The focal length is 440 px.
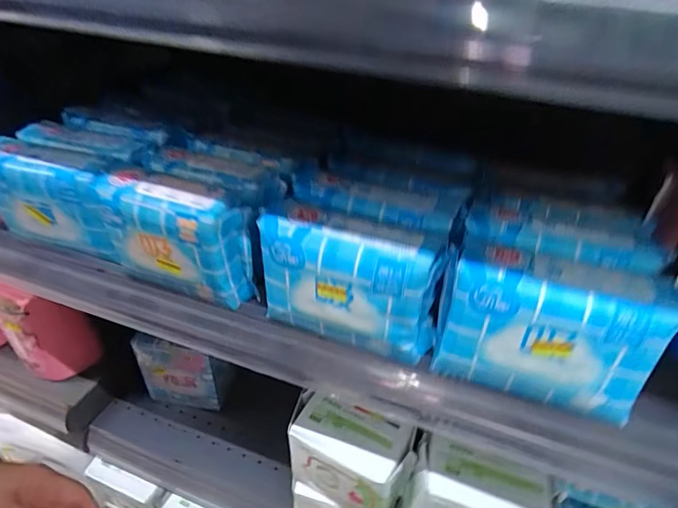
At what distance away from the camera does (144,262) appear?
14.10 inches

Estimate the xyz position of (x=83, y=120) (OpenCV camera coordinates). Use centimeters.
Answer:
(-25.9, -13.5, 45.9)

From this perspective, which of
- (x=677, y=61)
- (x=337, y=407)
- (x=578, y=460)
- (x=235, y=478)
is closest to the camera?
(x=677, y=61)

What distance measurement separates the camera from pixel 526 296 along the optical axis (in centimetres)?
25.7

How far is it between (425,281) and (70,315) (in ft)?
1.789

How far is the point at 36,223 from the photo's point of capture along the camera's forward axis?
395mm

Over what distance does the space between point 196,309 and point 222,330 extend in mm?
28

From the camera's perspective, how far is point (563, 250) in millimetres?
287

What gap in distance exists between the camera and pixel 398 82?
0.211 m

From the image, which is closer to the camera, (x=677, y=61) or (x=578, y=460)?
(x=677, y=61)

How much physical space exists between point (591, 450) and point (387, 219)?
0.208 m

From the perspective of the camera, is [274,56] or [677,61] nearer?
[677,61]

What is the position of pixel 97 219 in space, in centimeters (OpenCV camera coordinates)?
(-19.9, -2.8, 36.9)

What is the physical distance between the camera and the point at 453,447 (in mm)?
405

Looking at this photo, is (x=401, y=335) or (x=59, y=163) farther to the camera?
(x=59, y=163)

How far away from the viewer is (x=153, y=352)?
610 mm

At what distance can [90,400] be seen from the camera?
2.168ft

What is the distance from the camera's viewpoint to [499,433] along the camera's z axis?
1.000 feet

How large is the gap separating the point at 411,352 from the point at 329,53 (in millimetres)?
204

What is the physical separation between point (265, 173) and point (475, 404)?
0.242 m

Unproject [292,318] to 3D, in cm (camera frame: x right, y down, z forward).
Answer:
(-3.6, 5.0, 33.9)

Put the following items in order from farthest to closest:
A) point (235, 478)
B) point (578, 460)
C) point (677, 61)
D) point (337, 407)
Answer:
point (235, 478)
point (337, 407)
point (578, 460)
point (677, 61)

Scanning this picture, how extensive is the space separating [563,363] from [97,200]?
14.15 inches
